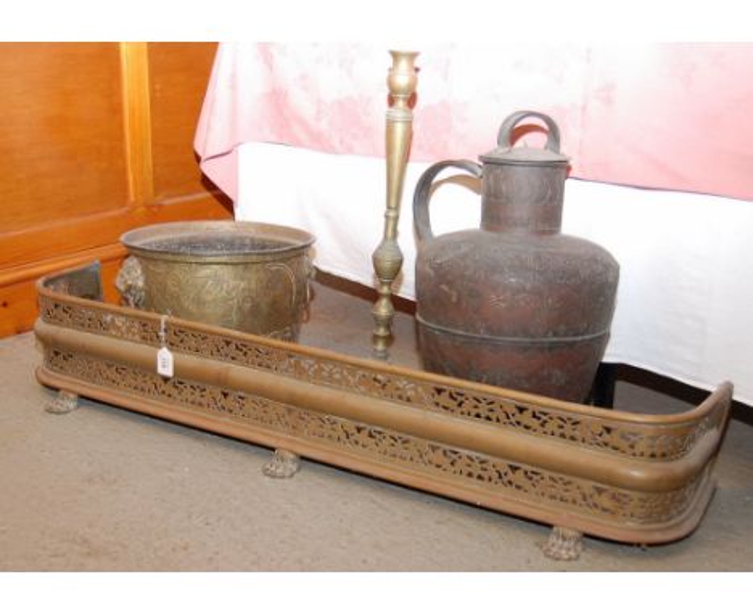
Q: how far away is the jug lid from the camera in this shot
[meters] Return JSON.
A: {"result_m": 2.15}
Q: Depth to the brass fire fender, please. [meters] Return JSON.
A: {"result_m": 2.08}
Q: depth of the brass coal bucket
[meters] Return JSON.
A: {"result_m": 2.30}
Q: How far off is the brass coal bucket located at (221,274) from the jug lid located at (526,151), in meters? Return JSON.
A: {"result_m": 0.55}
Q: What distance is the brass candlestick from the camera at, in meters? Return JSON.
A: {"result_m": 2.36}
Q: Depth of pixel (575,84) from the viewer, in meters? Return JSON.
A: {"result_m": 2.26}
